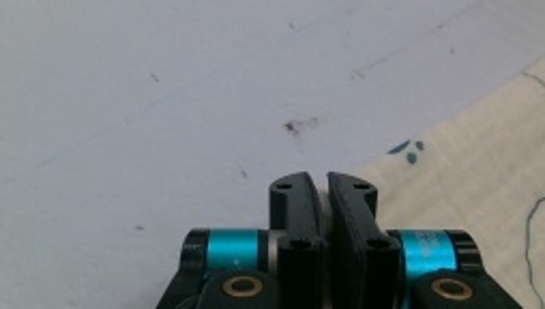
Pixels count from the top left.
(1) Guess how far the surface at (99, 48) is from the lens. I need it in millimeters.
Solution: 193 mm
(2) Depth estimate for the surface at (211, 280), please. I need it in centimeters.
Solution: 7.2 cm
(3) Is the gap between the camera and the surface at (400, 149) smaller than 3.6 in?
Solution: nope
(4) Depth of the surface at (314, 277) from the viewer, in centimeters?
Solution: 7.9 cm
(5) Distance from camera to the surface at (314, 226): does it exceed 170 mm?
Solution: nope
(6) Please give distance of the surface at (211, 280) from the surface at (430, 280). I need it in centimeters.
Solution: 3.4 cm
